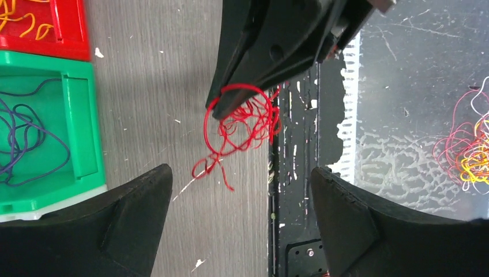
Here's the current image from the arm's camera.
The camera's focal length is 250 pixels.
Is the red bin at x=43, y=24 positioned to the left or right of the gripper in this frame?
left
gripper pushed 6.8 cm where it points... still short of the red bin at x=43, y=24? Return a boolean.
true
